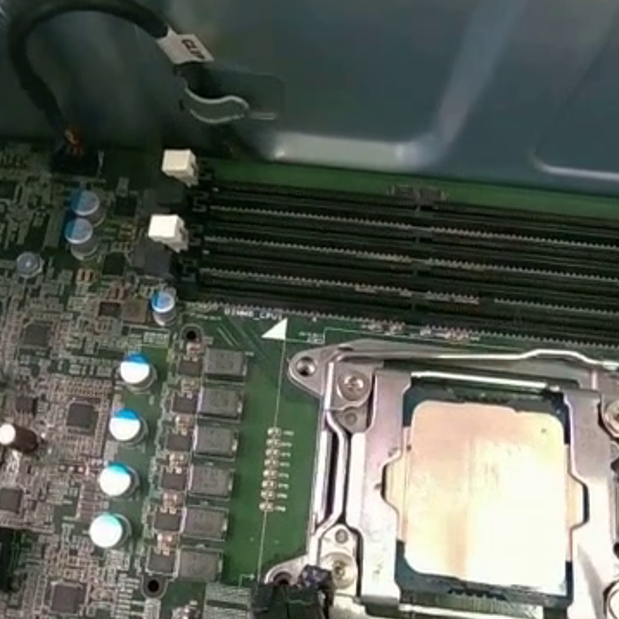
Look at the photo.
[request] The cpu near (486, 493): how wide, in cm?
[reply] The cpu near (486, 493): about 4.5 cm.
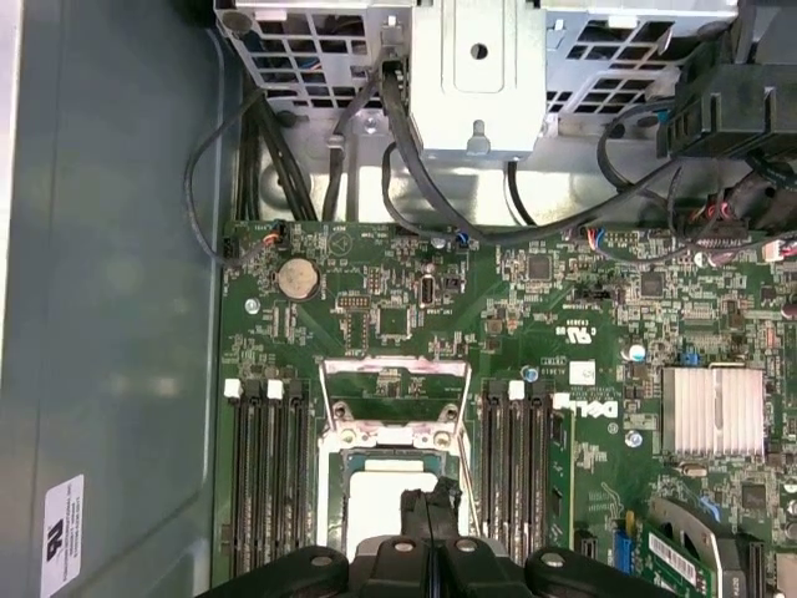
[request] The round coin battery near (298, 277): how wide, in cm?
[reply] The round coin battery near (298, 277): about 2.2 cm.
